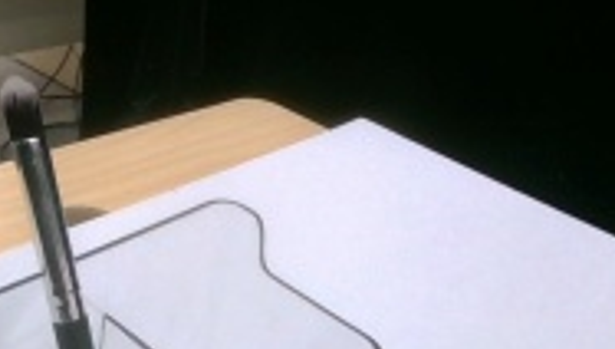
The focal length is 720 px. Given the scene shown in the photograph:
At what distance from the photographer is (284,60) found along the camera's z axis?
51.13 inches

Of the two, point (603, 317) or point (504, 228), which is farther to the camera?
point (504, 228)

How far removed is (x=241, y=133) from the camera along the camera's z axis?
1.715 ft

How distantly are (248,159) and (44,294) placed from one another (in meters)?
0.33

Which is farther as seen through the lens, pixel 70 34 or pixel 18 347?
pixel 70 34

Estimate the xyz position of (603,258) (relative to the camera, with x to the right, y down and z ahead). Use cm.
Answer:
(17.1, 4.9, 43.3)

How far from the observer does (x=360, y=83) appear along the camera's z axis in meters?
1.19

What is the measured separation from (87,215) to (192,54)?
3.586 feet

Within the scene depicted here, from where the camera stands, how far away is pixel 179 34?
1.40 m

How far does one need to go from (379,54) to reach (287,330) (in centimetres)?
99.3

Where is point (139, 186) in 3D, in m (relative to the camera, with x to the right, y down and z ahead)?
(-0.103, 0.007, 0.428)

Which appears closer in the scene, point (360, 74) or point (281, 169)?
point (281, 169)

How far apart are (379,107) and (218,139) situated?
69.6 centimetres

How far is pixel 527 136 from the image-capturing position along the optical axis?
101.1 centimetres

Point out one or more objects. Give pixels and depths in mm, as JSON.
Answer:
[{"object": "brush", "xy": [54, 294], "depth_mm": 150}]

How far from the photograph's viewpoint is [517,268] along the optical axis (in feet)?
1.32

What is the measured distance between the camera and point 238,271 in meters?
0.20

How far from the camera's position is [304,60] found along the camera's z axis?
4.153ft
